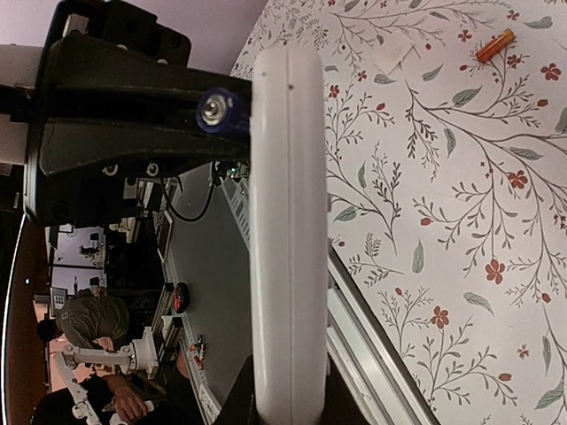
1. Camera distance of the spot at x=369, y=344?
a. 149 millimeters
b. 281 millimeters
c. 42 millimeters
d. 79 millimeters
b. 281 millimeters
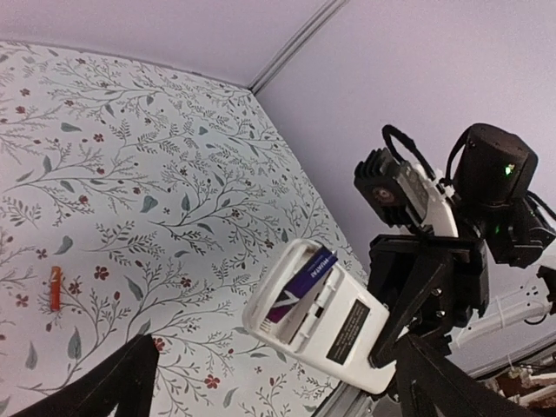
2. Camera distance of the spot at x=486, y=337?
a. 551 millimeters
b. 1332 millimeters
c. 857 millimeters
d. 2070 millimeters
a. 551 millimeters
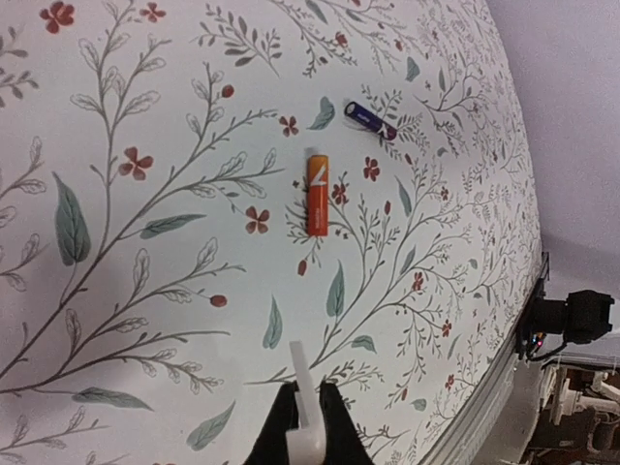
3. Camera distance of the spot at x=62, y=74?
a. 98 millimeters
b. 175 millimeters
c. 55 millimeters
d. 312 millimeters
a. 98 millimeters
